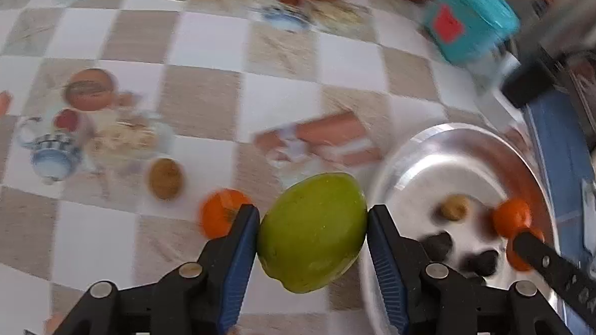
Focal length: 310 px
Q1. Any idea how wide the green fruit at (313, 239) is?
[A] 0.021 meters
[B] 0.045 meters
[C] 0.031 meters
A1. [B] 0.045 meters

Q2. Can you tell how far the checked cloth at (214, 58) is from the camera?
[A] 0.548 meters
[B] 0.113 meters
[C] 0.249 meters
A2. [C] 0.249 meters

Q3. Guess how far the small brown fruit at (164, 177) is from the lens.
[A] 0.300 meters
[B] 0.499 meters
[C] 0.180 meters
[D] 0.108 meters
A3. [C] 0.180 meters

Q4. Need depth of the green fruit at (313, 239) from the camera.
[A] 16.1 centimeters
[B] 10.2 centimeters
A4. [B] 10.2 centimeters

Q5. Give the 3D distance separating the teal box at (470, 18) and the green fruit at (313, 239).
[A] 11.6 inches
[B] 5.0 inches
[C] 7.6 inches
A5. [A] 11.6 inches

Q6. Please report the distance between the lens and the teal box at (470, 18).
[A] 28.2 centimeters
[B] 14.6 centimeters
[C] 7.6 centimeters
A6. [A] 28.2 centimeters

